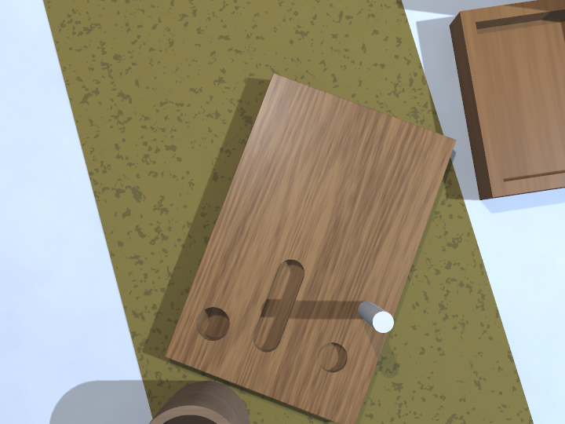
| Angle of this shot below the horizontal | 86° |
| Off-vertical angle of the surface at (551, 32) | 90° |
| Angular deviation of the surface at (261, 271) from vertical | 90° |
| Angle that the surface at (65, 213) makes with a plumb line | 90° |
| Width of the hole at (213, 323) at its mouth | 0.02 metres |
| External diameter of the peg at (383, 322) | 0.01 metres |
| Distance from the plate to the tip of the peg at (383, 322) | 0.05 metres |
